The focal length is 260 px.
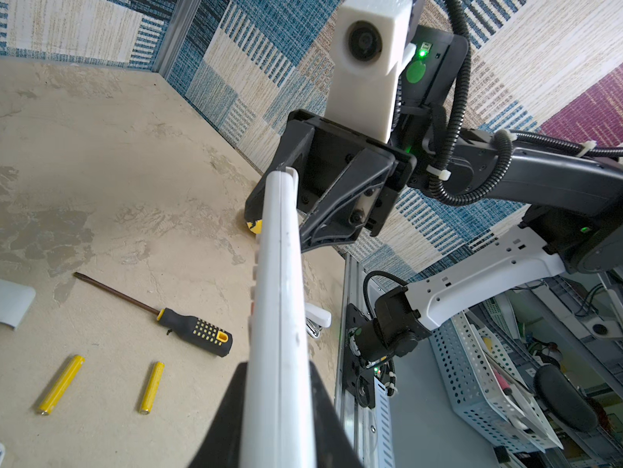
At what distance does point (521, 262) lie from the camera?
1.313 feet

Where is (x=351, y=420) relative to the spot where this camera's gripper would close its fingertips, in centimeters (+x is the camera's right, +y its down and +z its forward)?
(7.3, 22.4, 33.6)

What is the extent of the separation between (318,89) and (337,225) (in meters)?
0.557

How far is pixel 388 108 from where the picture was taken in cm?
18.5

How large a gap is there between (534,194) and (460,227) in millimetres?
428

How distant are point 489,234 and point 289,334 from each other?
0.797 meters

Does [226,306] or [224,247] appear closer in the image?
[226,306]

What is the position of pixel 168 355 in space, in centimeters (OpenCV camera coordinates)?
(-16.3, 12.9, 28.0)

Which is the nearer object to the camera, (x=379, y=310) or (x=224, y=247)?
(x=224, y=247)

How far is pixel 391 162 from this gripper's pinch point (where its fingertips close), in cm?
14.2

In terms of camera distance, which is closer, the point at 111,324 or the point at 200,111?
the point at 111,324

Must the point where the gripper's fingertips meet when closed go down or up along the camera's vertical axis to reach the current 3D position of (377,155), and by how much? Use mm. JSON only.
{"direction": "up", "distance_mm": 97}

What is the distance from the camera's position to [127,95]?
19.42 inches

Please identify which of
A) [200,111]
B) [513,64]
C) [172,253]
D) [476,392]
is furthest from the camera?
[200,111]

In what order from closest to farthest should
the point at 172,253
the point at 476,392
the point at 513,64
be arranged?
the point at 172,253
the point at 513,64
the point at 476,392

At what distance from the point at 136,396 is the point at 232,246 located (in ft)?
0.845

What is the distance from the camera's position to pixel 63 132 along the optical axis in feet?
1.097

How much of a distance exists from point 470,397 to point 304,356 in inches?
30.30

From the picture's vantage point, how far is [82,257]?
0.872 ft

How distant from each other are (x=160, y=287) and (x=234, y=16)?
0.633 m

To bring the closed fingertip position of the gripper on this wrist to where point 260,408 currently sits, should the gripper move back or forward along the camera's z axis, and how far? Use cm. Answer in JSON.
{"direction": "back", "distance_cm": 3.7}

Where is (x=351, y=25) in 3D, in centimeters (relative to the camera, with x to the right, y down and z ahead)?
(2.1, -10.8, 14.6)

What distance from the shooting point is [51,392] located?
18.8 cm

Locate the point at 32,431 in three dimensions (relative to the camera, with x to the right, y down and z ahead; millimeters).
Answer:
(-214, 143, 176)

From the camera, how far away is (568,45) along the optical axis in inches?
21.73

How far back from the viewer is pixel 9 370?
0.597 feet

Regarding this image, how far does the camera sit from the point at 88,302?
0.248 metres
